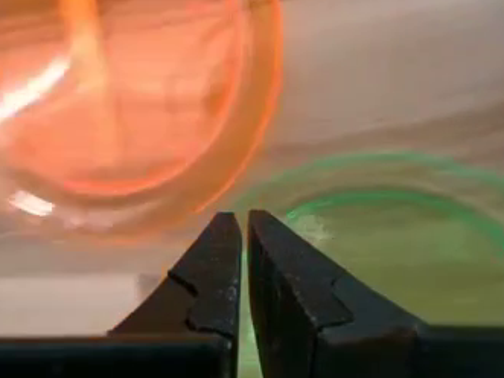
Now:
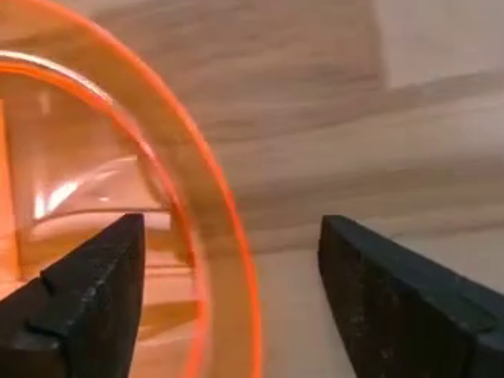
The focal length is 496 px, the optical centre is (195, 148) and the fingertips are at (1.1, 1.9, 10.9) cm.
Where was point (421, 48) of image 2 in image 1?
out of view
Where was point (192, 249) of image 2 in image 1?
[240, 3]
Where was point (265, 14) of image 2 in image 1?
out of view
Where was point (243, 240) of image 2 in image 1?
out of view
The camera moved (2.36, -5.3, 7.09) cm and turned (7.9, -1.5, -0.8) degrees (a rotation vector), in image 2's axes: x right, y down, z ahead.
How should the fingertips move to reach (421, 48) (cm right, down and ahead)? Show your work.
Match in image 1: out of view, so can't triangulate
Estimated depth ≈ 9.9 cm
Right of the camera = (x - centre x) · depth / focal length = (421 - 195) · 9.9 / 496 = 4.5 cm
Down from the camera = (y - centre y) · depth / focal length = (48 - 148) · 9.9 / 496 = -2.0 cm
From the fingertips = (right, down, depth) - fingertips = (4.5, -2.0, 9.9) - (1.1, 1.9, 10.9) = (3.4, -3.9, -1.0) cm
Would closing now pinch that exact spot? no
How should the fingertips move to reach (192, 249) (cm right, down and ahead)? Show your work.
Match in image 1: (240, 3)
Lens distortion: small
With the camera's turn undone = (240, 3) rotated by (-7.9, 1.5, 0.8) degrees = (253, 75)
Disparity in y = 75 - 249 = -174 px
Pixels from centre = 75 - 148 = -73 px
Depth = (focal length · move down - pixels from centre · move ahead) / disparity = (496 · (-5.3) - (-73) · 7.09) / (-174) = (-2628.8 - (-517.57)) / (-174) = -2111.23 / (-174) = 12.1 cm
Right of the camera = (x - centre x) · depth / focal length = (192 - 195) · 12.1 / 496 = -0.1 cm
Down from the camera = (y - centre y) · depth / focal length = (249 - 148) · 12.1 / 496 = 2.5 cm
From the fingertips = (right, down, depth) - fingertips = (-0.1, 2.5, 12.1) - (1.1, 1.9, 10.9) = (-1.2, 0.6, 1.2) cm
Would closing now pinch that exact spot? maybe
